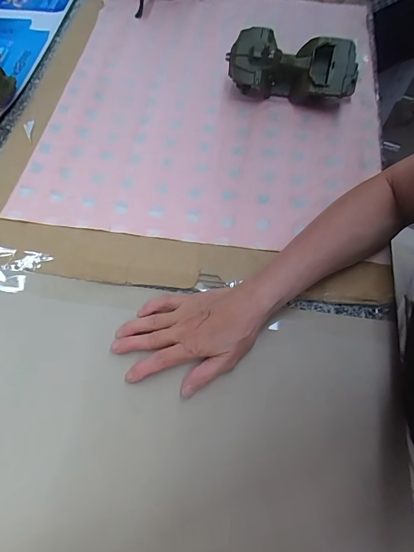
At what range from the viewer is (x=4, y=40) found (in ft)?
2.02

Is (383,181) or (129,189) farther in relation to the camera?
(129,189)

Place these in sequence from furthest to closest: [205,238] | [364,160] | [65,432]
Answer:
[364,160], [205,238], [65,432]

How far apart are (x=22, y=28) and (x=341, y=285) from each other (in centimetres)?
70.7

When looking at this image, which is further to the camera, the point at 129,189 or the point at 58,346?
the point at 129,189

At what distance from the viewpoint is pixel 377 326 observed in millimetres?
401

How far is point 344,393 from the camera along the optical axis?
1.280 feet

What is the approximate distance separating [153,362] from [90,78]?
47.5 cm

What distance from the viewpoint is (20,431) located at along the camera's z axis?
14.46 inches

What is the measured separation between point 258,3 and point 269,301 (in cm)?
57.9

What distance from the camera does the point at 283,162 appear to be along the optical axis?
0.49 meters

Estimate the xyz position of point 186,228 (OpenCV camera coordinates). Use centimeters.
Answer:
(-2.5, -6.0, 44.8)

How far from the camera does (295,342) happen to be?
40.8 cm

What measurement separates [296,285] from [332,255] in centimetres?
5.2

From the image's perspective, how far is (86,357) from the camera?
39.3 cm

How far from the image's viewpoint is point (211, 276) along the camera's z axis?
1.389 ft

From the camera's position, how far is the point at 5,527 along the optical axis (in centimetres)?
32.7

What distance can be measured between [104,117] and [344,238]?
39.9 cm

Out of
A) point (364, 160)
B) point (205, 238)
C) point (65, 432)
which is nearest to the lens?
point (65, 432)

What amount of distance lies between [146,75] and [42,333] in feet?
1.48

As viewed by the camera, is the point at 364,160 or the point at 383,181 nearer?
the point at 383,181

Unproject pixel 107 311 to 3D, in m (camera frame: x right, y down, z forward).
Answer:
(-0.115, 0.041, 0.411)

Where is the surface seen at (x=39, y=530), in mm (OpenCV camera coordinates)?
(-153, 233, 326)
